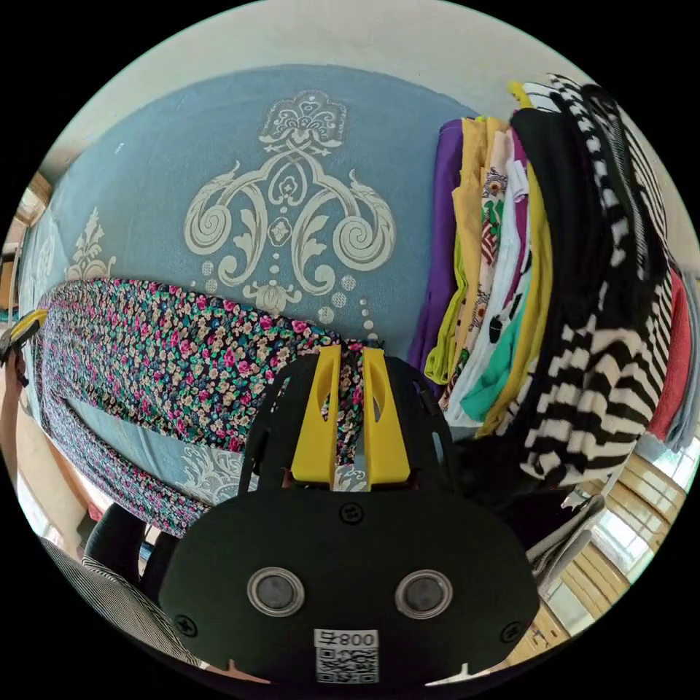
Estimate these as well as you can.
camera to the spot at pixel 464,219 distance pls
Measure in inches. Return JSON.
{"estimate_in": 5.5}

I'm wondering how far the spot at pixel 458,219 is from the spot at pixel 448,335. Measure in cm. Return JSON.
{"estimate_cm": 10.6}

